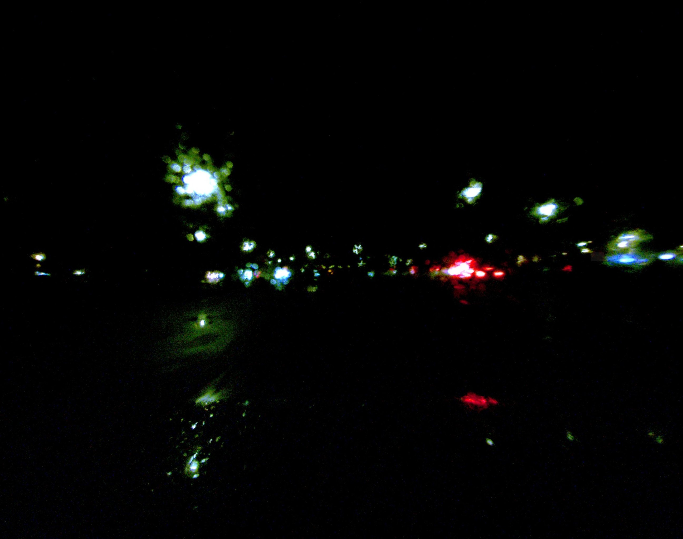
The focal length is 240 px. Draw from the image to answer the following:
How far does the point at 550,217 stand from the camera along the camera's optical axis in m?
14.3

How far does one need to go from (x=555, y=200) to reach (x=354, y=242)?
160 feet

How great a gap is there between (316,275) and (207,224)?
1616 centimetres

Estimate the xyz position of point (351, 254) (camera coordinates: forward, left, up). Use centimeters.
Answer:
(6307, -227, 470)

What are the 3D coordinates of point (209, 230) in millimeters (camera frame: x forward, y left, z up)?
(23723, 13177, 4069)

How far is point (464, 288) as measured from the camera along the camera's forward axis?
31.6ft

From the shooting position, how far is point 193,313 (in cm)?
957

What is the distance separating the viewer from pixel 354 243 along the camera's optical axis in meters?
61.9

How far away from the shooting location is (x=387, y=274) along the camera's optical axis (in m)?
36.0

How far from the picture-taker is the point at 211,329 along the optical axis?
22.4 ft

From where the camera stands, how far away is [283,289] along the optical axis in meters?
20.5

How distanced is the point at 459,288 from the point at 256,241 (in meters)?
15.7

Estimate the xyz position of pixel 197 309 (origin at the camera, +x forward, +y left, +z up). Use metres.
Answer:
(10.41, 6.31, -1.64)

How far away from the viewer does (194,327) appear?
23.6ft

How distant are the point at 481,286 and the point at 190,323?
10.7 meters

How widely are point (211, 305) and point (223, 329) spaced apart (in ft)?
17.6

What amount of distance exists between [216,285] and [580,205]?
98.8 feet

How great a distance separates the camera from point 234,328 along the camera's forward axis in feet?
22.8
